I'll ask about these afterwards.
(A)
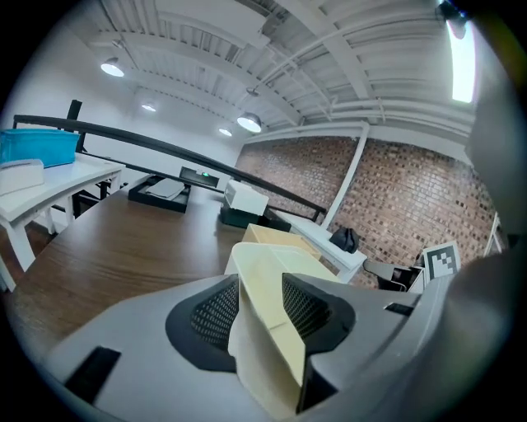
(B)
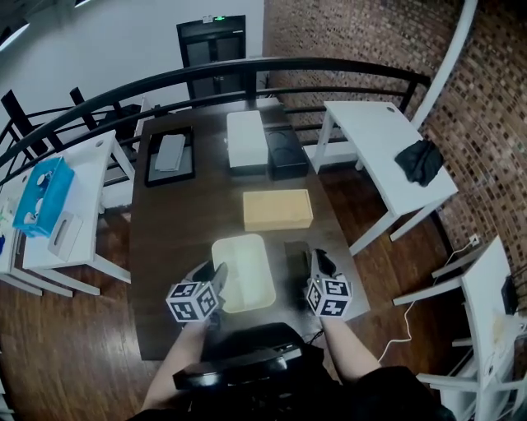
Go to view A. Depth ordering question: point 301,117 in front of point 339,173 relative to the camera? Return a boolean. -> False
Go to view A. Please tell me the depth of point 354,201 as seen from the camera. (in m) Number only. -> 1.70
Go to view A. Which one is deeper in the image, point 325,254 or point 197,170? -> point 197,170
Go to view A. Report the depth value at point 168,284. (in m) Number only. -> 0.17
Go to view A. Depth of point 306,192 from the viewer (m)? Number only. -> 2.51
